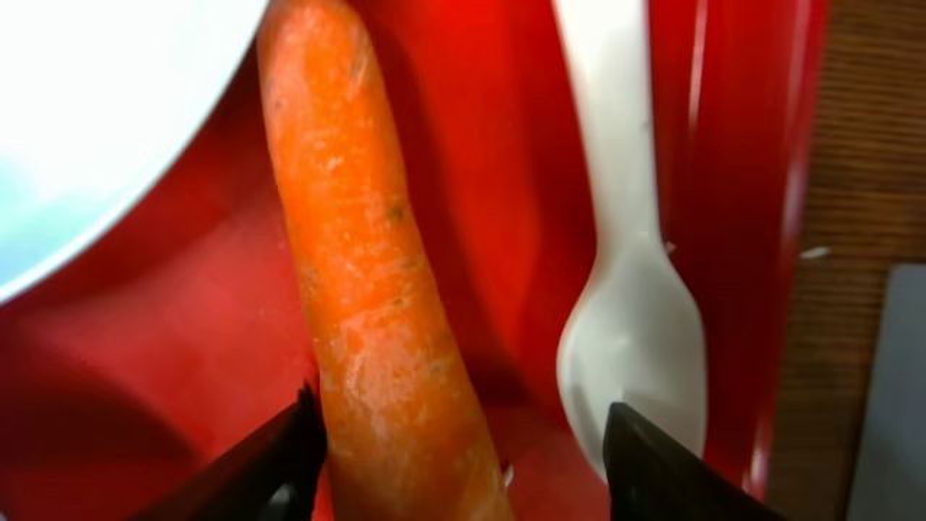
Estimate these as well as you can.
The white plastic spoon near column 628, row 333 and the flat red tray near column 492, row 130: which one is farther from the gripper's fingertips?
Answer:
The flat red tray.
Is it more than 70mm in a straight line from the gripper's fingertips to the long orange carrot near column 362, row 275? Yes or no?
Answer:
No.
